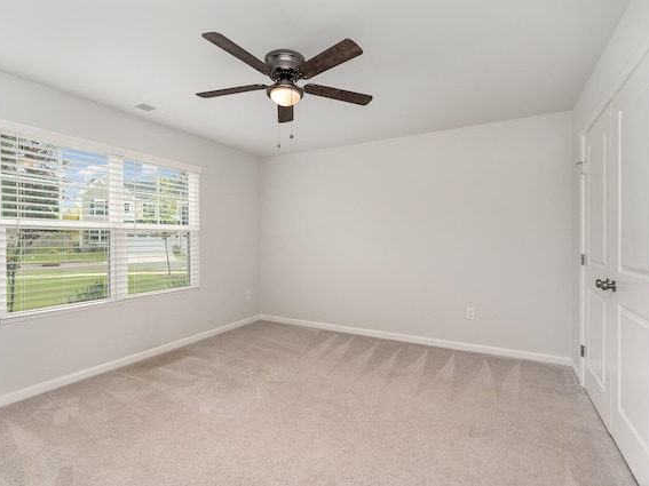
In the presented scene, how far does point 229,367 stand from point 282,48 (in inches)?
109

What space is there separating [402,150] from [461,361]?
2469mm

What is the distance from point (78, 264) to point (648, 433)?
4.04 meters

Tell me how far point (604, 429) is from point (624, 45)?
2338mm

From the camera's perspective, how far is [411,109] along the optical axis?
3.16 m

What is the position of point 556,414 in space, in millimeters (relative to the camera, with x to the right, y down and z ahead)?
(1636, 1210, 2338)

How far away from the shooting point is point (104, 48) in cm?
211

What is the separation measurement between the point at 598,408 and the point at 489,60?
8.44ft

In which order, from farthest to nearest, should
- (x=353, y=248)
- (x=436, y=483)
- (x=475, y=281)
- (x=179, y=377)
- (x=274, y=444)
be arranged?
(x=353, y=248)
(x=475, y=281)
(x=179, y=377)
(x=274, y=444)
(x=436, y=483)

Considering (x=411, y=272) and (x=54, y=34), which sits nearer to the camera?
(x=54, y=34)

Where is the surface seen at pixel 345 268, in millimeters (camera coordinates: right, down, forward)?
(274, 338, 4394)

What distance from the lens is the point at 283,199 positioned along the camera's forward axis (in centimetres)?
485

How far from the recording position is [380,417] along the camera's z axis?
2.29 metres

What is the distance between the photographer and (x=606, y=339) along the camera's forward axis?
219 centimetres

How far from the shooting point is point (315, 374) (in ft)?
9.89

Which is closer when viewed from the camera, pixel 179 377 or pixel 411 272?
pixel 179 377

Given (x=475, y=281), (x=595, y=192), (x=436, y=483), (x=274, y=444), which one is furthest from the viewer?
(x=475, y=281)

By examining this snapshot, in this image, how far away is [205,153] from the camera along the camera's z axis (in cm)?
406

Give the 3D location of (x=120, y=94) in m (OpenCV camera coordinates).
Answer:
(-1.76, -1.29, 2.78)

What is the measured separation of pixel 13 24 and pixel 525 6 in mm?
2916

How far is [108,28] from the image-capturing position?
75.4 inches

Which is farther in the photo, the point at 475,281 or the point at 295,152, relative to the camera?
the point at 295,152

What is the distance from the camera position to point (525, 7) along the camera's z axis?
1794 millimetres
